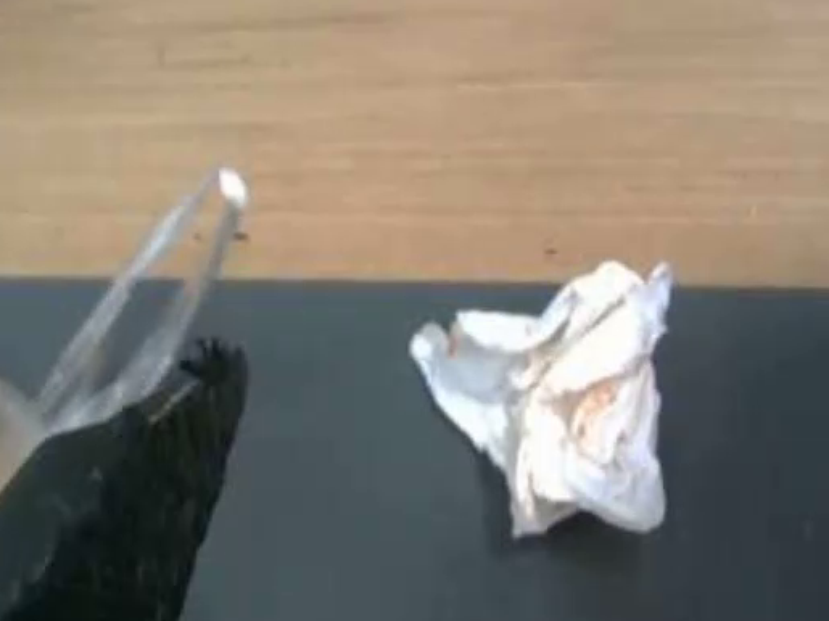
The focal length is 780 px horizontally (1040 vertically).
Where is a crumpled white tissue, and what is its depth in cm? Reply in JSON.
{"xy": [565, 399], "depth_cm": 18.7}
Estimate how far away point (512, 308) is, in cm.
24.2
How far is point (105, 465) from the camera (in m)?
0.089
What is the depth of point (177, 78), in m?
0.321
